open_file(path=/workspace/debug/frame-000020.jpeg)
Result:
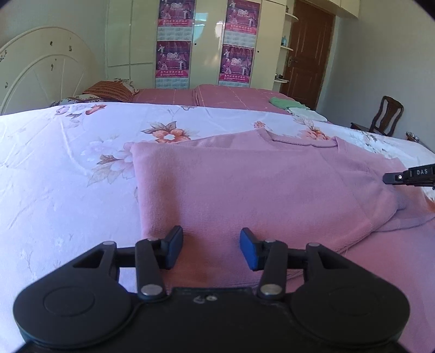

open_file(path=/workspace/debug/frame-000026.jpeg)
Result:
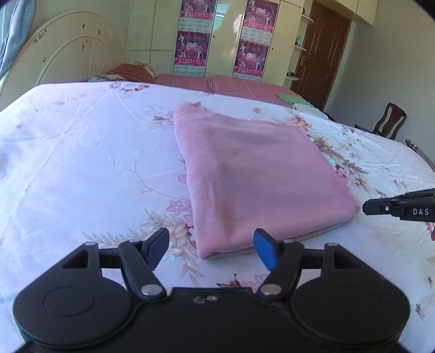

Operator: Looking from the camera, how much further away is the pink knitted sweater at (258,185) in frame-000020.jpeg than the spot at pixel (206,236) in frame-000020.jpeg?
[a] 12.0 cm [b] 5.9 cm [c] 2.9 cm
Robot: [b] 5.9 cm
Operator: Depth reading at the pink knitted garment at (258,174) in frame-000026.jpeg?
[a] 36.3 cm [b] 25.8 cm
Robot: [b] 25.8 cm
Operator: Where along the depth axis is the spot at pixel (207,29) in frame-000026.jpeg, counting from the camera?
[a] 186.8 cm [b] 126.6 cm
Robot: [a] 186.8 cm
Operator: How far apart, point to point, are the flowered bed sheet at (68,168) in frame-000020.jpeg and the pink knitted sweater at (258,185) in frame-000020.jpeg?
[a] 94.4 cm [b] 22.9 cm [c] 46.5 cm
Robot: [b] 22.9 cm
